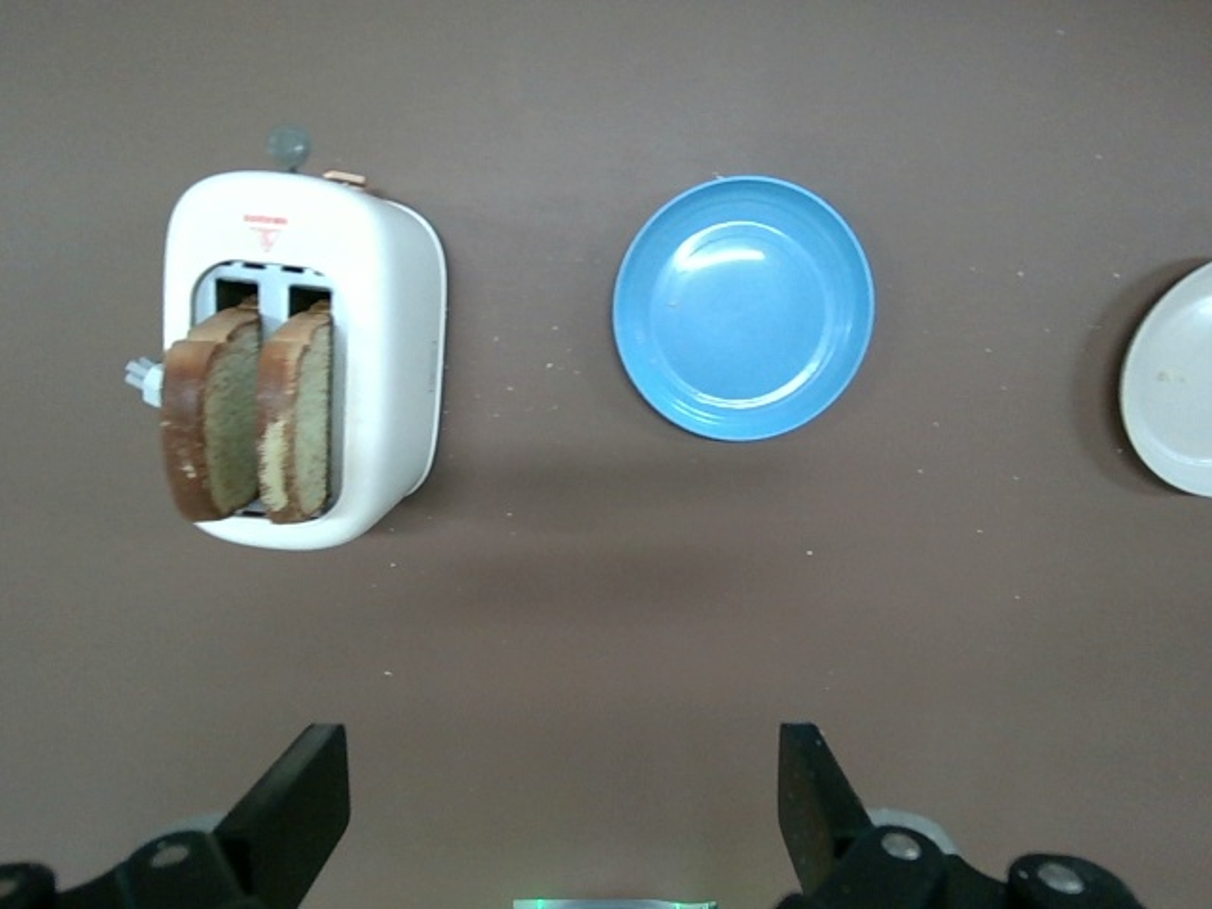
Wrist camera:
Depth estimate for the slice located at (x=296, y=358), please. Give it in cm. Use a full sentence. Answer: Relative to the camera, the slice located at (x=296, y=358) sits at a depth of 35.9 cm.
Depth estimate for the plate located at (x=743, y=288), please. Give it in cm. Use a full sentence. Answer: Relative to the camera, the plate located at (x=743, y=288) sits at a depth of 57.0 cm.
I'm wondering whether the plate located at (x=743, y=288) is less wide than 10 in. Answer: Yes
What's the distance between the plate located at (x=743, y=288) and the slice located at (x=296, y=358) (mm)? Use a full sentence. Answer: Between the plate located at (x=743, y=288) and the slice located at (x=296, y=358), the distance is 343 mm.
